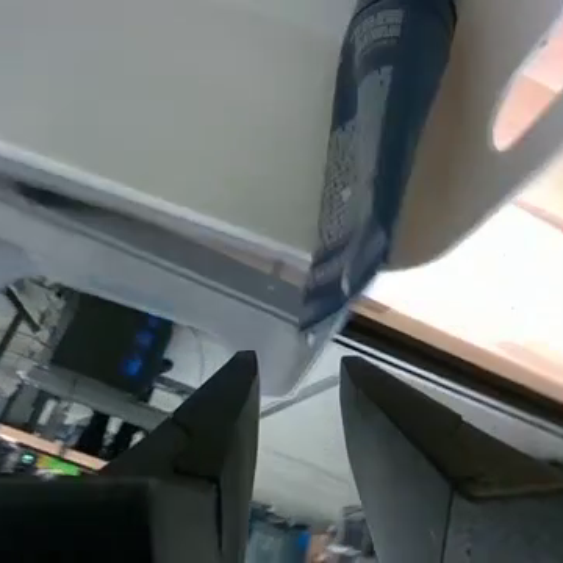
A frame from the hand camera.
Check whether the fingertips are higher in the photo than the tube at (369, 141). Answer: No
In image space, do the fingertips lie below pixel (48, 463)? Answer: No
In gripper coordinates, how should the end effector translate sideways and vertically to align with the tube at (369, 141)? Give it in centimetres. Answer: Right by 1.6 centimetres / up by 4.7 centimetres
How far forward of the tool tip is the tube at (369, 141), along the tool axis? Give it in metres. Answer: 0.020 metres
